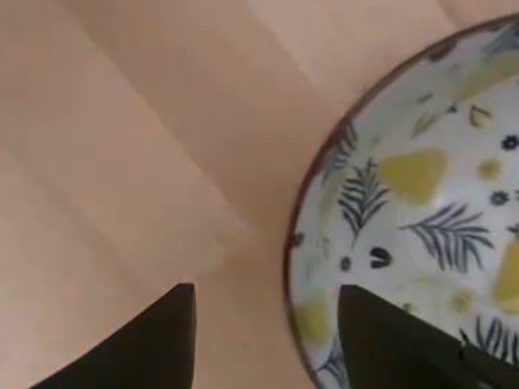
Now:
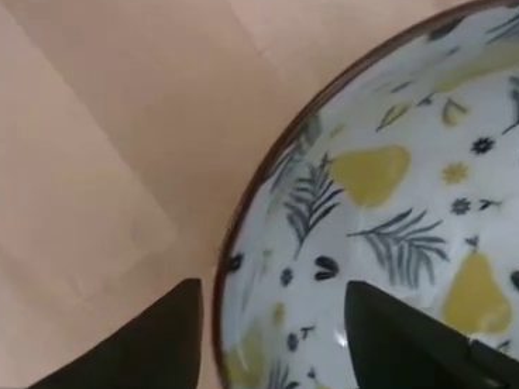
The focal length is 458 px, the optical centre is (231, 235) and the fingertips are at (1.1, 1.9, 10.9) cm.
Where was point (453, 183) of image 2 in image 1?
[489, 178]
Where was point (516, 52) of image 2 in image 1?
[516, 63]
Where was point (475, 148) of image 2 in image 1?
[505, 146]
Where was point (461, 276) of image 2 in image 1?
[507, 261]
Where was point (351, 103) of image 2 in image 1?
[380, 116]
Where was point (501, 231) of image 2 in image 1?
out of view
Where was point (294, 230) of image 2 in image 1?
[349, 224]
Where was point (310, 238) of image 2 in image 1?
[364, 231]
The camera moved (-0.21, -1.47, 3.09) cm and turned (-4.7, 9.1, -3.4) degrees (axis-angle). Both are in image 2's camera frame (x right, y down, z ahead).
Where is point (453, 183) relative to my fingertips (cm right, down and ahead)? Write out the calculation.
In image 1: (489, 178)
Lens distortion: small
Without the rotation = (489, 178) rotated by (4.7, -9.1, 3.4) degrees = (406, 157)
Disparity in x = 406 - 453 = -47 px
Pixels from centre = 406 - 231 = 175 px
Depth = (focal length * move right - pixels from centre * move ahead) / disparity = (458 * (-0.21) - 175 * 3.09) / (-47) = (-96.18 - 540.75) / (-47) = -636.93 / (-47) = 13.6 cm
Right of the camera = (x - centre x) * depth / focal length = (453 - 231) * 13.6 / 458 = 6.6 cm
Down from the camera = (y - centre y) * depth / focal length = (183 - 235) * 13.6 / 458 = -1.5 cm
Offset = (right, down, depth) - fingertips = (6.6, -1.5, 13.6) - (1.1, 1.9, 10.9) = (5.5, -3.4, 2.7) cm
If I closed now, would that point be between the fingertips? no
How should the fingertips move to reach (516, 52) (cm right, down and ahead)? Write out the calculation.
In image 1: (516, 63)
Lens distortion: small
Without the rotation = (516, 63) rotated by (4.7, -9.1, 3.4) degrees = (440, 50)
Disparity in x = 440 - 516 = -76 px
Pixels from centre = 440 - 231 = 209 px
Depth = (focal length * move right - pixels from centre * move ahead) / disparity = (458 * (-0.21) - 209 * 3.09) / (-76) = (-96.18 - 645.81) / (-76) = -741.99 / (-76) = 9.8 cm
Right of the camera: about 6.2 cm
Down from the camera: about -4.0 cm
Offset = (right, down, depth) - fingertips = (6.2, -4.0, 9.8) - (1.1, 1.9, 10.9) = (5.1, -5.9, -1.1) cm
If I closed now, would that point be between the fingertips? no
